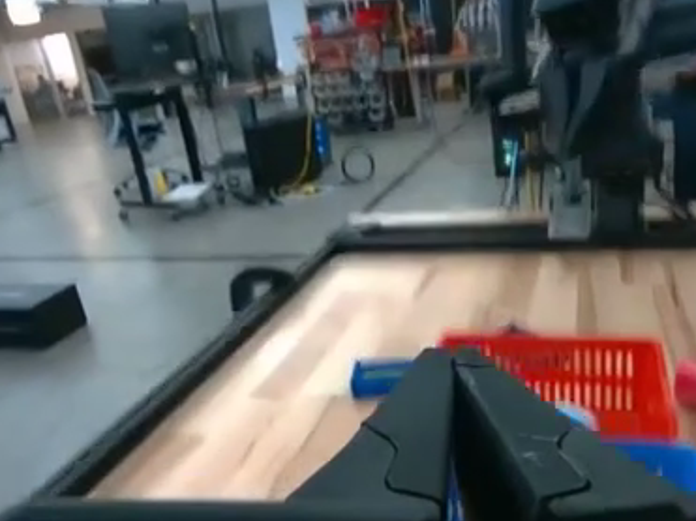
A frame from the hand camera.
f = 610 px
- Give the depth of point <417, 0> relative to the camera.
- ~5143 mm
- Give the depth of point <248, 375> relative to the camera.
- ~557 mm
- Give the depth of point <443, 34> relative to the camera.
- ~5228 mm
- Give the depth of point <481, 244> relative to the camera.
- ~760 mm
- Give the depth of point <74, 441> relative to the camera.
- ~2084 mm
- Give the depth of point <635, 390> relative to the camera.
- ~403 mm
